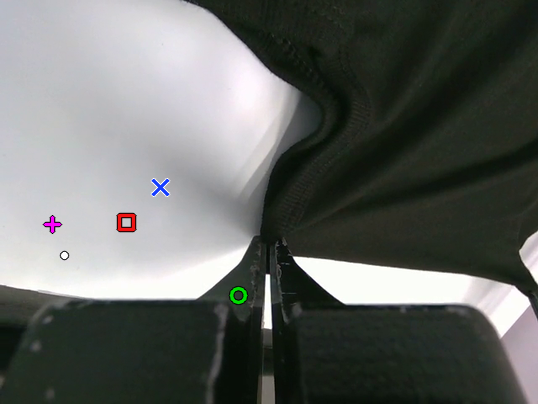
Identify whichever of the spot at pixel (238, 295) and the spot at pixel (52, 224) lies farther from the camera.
spot at pixel (52, 224)
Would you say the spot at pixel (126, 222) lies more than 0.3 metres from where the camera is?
no
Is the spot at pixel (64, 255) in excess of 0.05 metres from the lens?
yes
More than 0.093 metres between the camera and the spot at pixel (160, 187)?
yes
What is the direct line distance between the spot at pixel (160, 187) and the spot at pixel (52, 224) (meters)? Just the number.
0.036
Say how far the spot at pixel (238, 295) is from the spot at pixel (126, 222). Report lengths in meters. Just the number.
0.059
